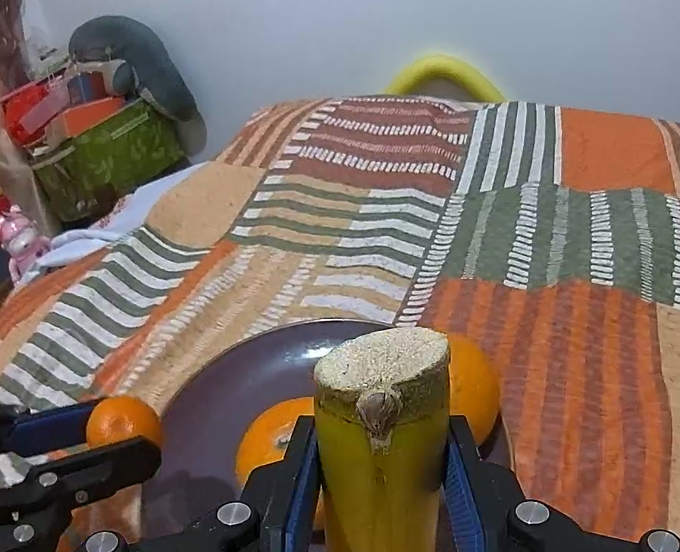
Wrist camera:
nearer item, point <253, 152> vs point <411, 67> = Point <253, 152>.
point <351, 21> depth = 1.145 meters.
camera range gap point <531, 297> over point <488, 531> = 0.217 meters.
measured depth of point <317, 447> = 0.103 meters.
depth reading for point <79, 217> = 1.443 meters.
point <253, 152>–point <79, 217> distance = 1.287 meters.
